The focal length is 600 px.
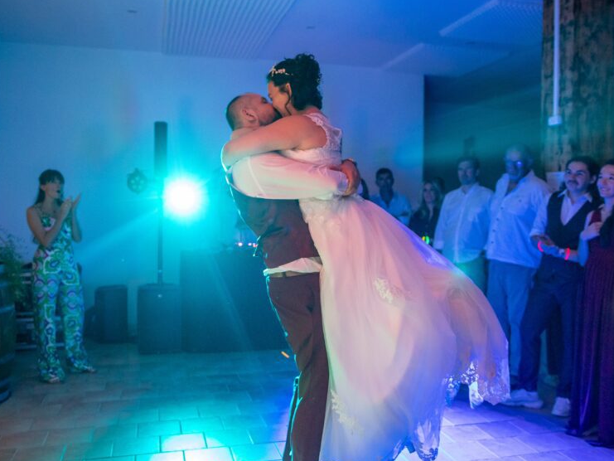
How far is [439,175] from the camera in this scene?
13.2 meters

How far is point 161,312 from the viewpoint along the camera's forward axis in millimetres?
5744

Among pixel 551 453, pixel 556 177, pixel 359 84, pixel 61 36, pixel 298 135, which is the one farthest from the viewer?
pixel 359 84

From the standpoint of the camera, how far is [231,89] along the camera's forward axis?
23.5ft

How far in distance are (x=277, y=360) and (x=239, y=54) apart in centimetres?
356

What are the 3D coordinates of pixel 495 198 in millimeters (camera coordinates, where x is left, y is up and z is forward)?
(-1495, 253, 4715)

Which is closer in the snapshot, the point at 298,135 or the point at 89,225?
the point at 298,135

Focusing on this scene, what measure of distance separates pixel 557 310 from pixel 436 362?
2759 millimetres

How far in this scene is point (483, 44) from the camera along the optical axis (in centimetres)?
650

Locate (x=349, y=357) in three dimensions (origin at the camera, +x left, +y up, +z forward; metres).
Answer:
(-0.14, -0.42, 1.98)

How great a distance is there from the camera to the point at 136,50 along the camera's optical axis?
6869 millimetres

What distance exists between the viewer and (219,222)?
6.94 m

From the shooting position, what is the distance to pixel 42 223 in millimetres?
4625

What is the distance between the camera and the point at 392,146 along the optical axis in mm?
7724

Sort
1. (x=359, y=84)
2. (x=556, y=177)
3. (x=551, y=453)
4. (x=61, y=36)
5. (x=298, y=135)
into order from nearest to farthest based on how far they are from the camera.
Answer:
1. (x=298, y=135)
2. (x=551, y=453)
3. (x=556, y=177)
4. (x=61, y=36)
5. (x=359, y=84)

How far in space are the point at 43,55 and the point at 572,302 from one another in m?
5.93

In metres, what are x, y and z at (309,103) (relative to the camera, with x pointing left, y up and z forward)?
(-0.01, 0.46, 2.17)

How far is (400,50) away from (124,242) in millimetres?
3805

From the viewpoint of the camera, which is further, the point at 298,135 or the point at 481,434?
the point at 481,434

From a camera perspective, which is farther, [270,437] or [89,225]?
[89,225]

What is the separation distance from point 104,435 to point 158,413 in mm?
462

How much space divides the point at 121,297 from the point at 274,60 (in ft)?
11.0

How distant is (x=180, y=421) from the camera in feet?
12.2
